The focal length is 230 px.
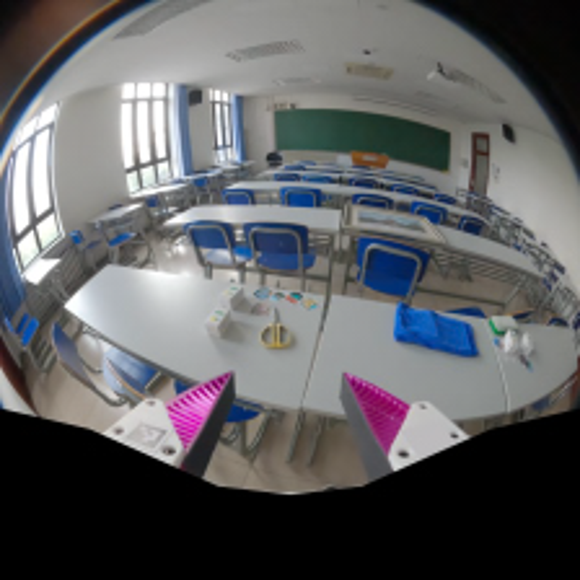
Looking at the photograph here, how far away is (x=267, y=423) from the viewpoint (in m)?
1.08

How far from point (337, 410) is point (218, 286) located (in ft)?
1.92

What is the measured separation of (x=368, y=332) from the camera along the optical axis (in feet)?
1.97

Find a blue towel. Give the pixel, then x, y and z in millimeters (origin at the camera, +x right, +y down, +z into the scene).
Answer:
[436,330], at (422, 118, 549)

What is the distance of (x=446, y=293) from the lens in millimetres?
1544

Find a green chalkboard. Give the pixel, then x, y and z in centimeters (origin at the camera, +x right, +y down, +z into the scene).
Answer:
(358, 130), at (201.6, -468.0, 524.9)

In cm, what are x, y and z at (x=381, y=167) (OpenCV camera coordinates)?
(237.9, -317.6, 492.4)

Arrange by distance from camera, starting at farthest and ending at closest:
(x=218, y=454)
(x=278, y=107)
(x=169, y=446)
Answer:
1. (x=278, y=107)
2. (x=218, y=454)
3. (x=169, y=446)

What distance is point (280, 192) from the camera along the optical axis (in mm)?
2087

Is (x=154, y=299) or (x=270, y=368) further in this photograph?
(x=154, y=299)

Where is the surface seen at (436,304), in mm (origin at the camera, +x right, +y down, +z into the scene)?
(1412, 145, 1863)

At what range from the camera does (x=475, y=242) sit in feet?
3.87

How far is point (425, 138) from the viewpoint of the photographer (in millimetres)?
4718

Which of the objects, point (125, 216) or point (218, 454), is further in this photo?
point (125, 216)

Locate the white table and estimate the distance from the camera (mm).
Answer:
(312,350), 561 mm

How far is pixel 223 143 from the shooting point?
18.252 ft

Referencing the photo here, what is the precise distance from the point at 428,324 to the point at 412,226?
3.041 feet

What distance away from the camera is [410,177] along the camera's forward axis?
149.09 inches

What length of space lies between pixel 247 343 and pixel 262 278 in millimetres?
1046

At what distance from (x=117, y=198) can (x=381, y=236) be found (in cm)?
385.5
